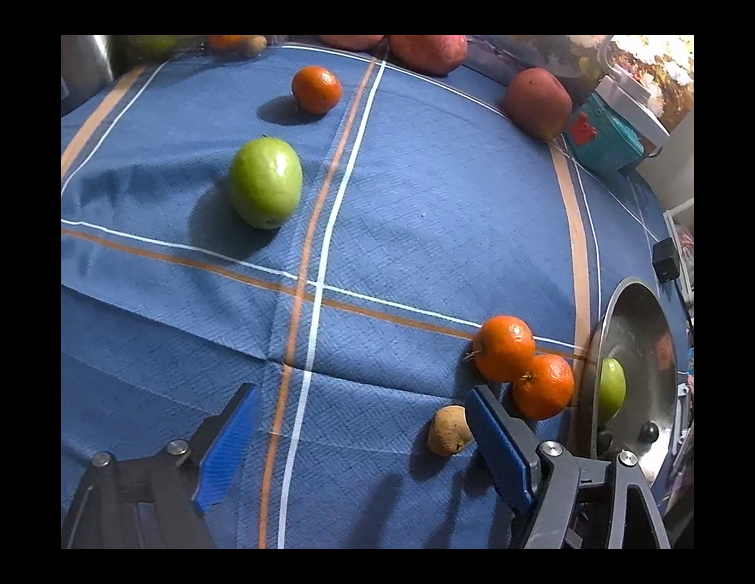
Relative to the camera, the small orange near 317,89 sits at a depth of 15.8cm.
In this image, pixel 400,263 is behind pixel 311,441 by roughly 3.9cm.
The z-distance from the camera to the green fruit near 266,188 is 12.3cm.
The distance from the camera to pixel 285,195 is 12.9cm.
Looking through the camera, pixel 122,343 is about 10.8cm away.
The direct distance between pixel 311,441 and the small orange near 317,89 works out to 20.7cm.
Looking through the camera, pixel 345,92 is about 19.4cm away.
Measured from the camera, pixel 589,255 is 22.3cm away.
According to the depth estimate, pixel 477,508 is 13.8cm from the camera.
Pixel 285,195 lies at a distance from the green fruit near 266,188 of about 1.0cm.
